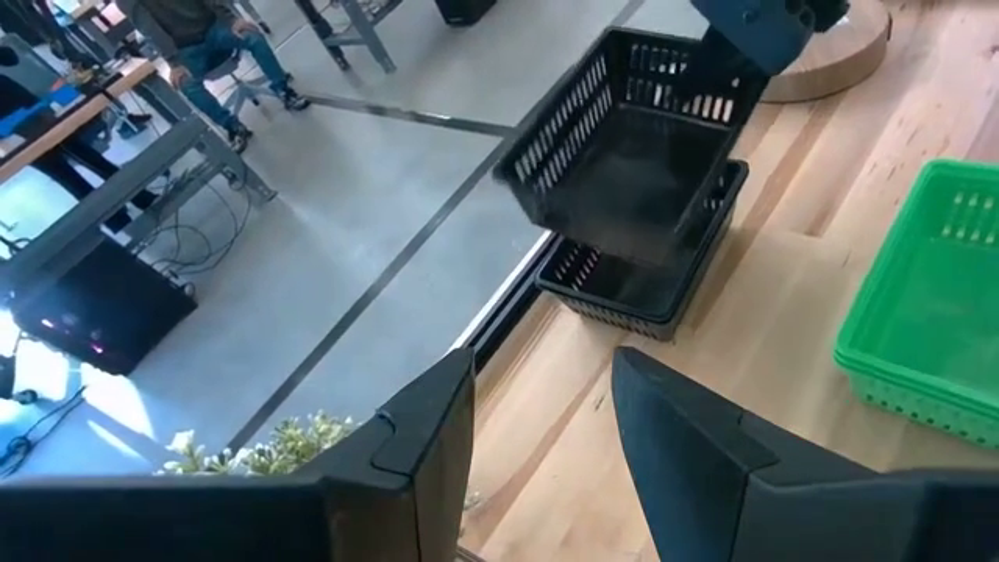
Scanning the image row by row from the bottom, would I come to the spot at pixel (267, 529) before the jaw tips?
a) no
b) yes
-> b
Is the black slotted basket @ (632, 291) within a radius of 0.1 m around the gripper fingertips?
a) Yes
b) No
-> b
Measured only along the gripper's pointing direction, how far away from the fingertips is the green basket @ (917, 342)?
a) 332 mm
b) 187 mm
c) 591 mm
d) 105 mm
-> b
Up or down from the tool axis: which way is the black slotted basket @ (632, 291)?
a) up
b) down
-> b
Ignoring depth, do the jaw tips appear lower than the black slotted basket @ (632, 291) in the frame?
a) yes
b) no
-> a
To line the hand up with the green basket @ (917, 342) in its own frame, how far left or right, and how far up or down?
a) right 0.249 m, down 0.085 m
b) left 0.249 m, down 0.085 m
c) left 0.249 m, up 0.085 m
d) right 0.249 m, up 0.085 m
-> a
